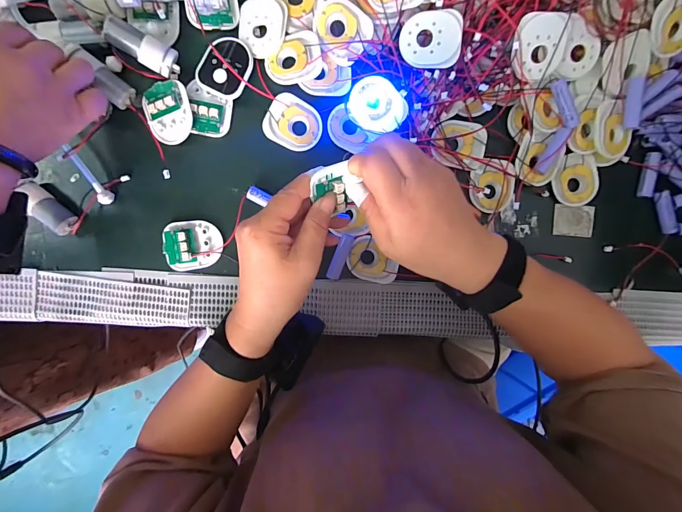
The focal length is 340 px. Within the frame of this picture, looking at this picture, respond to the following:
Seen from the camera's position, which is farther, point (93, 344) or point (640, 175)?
point (93, 344)

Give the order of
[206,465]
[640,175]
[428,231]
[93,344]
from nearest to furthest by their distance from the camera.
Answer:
[428,231] → [206,465] → [640,175] → [93,344]

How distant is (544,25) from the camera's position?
321mm

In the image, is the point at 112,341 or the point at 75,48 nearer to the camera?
the point at 75,48

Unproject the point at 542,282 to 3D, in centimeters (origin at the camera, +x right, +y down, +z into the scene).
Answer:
(15.8, 2.1, 26.9)

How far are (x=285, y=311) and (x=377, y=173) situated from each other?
121 millimetres

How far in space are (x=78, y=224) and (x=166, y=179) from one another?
3.82 inches

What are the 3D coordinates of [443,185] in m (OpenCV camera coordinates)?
(0.074, -0.051, 0.245)

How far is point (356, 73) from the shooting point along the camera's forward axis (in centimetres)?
35.8

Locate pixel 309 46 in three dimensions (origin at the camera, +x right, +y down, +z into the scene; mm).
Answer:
(-31, -210, 343)

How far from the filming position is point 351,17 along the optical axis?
33.4 centimetres

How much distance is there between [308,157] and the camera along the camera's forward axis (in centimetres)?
36.4

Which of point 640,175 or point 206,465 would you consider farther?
point 640,175

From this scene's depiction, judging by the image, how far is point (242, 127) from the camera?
1.158 ft

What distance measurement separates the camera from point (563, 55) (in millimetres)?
335

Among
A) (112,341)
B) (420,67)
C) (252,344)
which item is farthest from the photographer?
(112,341)

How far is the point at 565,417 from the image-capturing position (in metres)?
0.277

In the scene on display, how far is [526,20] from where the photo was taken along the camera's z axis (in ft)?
1.061

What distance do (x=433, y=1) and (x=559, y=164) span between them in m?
0.211

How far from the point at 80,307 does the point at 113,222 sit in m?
0.094

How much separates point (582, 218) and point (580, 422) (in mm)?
227

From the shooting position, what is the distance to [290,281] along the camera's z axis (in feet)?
0.797

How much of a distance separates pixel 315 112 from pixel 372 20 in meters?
0.103
